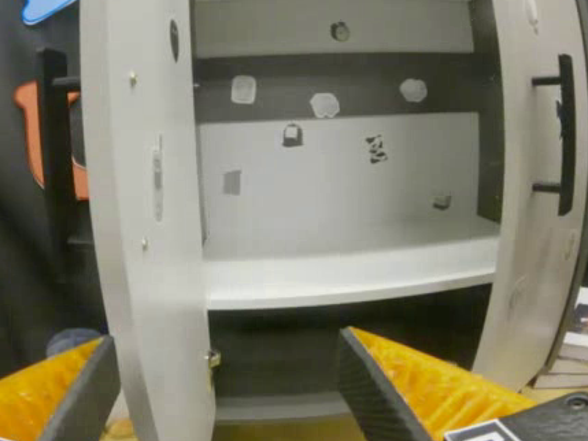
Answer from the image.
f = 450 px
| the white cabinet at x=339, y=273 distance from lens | 520 mm |
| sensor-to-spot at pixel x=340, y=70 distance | 637 mm |
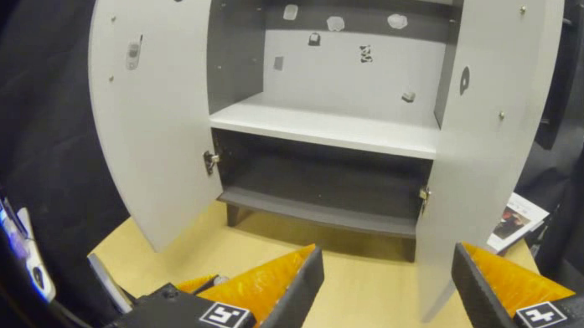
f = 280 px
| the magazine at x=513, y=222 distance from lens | 471 mm |
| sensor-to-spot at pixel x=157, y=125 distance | 419 mm |
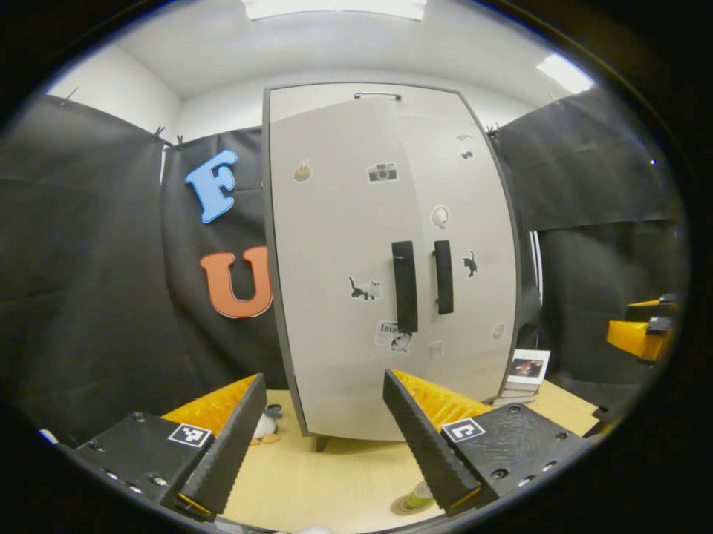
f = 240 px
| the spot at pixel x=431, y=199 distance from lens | 358 mm |
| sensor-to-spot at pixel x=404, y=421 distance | 97 mm |
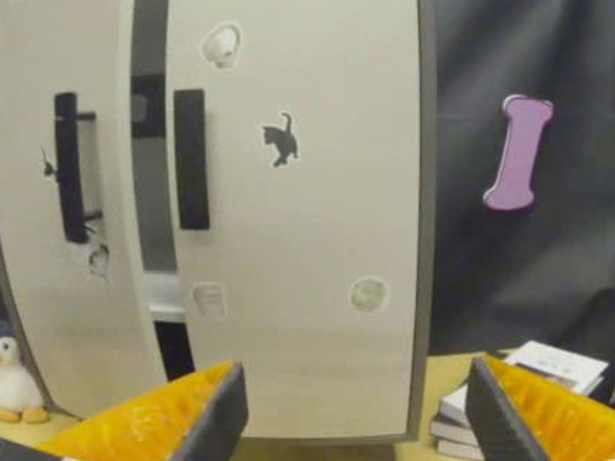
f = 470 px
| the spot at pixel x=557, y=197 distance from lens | 954 mm |
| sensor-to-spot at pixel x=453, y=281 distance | 1029 mm |
